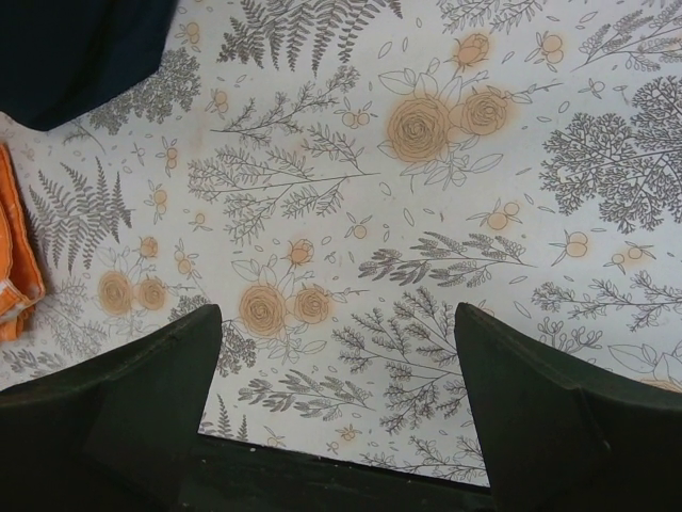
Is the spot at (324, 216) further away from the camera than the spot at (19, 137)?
no
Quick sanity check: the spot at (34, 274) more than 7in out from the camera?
yes
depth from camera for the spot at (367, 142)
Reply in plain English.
That's 11.2in.
